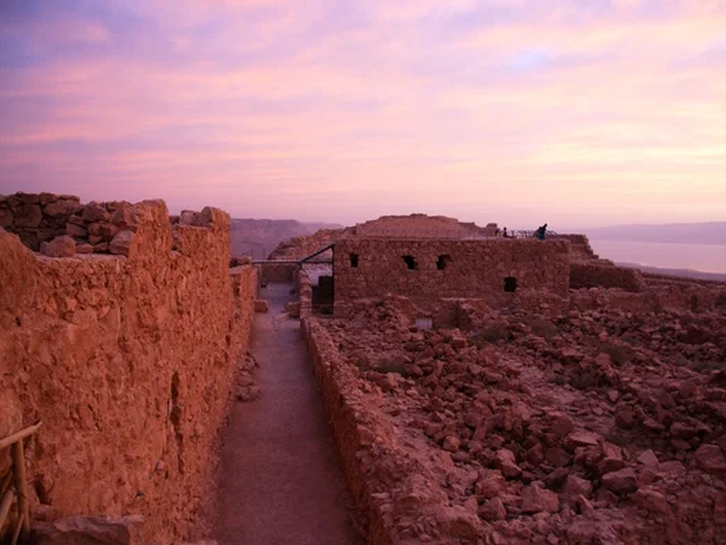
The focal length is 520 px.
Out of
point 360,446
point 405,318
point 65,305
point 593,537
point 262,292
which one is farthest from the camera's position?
point 262,292

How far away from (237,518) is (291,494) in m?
0.71

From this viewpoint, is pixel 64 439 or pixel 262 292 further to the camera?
pixel 262 292

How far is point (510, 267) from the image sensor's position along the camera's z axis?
16174 mm

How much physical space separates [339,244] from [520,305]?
5.48 m

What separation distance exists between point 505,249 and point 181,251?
1223 centimetres

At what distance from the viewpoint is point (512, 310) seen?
1403 cm

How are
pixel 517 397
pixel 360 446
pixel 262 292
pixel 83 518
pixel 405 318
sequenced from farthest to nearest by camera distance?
pixel 262 292, pixel 405 318, pixel 517 397, pixel 360 446, pixel 83 518

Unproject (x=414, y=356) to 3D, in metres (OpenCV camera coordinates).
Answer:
(0.93, 1.52, 9.40)

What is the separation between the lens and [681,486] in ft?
15.2

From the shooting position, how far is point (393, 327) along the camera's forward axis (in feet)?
38.8

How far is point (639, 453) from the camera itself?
5.62m

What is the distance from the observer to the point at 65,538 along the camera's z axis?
90.9 inches

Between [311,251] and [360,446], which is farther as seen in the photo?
[311,251]

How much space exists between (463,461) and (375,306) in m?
7.96

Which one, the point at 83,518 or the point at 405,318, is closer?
the point at 83,518

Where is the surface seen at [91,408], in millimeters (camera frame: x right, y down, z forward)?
(-1572, 792, 3081)

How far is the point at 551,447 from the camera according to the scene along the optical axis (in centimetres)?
589

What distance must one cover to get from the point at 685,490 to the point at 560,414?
1.83m

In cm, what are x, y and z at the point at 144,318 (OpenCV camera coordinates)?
(-172, 37, 416)

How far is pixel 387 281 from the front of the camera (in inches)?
618

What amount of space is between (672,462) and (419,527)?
9.08 ft

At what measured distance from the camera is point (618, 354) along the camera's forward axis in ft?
29.1
